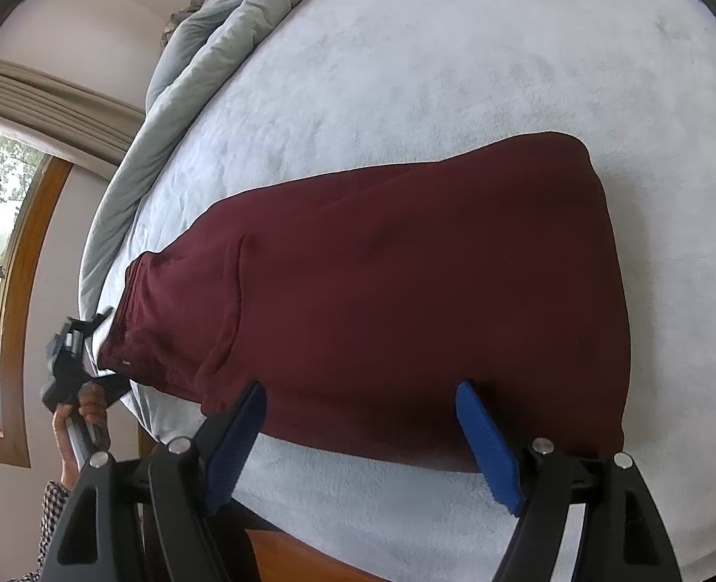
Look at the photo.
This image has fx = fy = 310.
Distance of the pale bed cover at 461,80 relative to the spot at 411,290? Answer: Just about 19.4 centimetres.
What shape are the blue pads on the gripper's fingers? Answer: Long, flat strips with rounded ends
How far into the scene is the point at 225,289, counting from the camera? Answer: Roughly 26.0 centimetres from the viewpoint.
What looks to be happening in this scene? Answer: A piece of clothing seems to be getting folded or straightened on a bed using hand-held grippers.
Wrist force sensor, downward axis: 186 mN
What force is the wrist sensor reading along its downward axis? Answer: 186 mN
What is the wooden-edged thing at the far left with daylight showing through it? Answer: It is a window with a wooden frame.
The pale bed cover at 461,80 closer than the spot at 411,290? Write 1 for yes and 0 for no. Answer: 0
